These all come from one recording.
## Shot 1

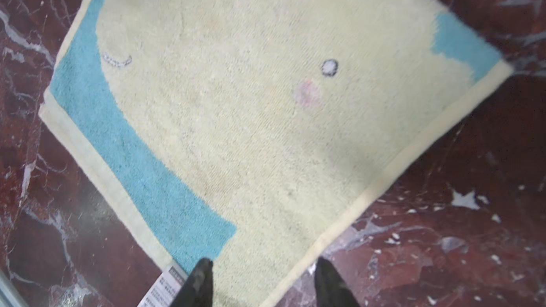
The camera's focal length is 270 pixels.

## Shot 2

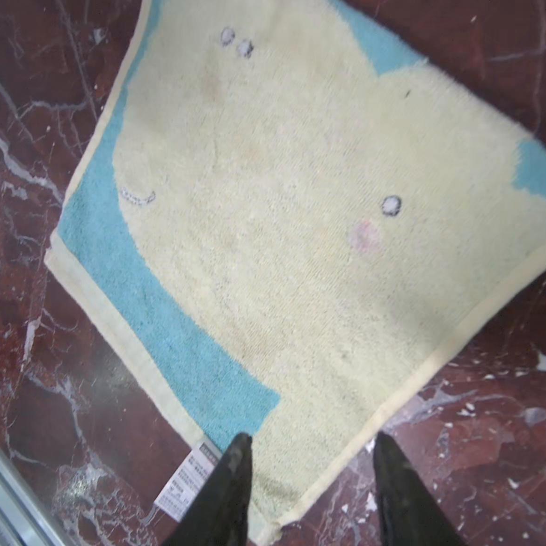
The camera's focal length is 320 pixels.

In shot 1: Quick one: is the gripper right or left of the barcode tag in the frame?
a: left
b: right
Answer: b
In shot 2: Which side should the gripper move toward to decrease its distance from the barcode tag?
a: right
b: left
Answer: b
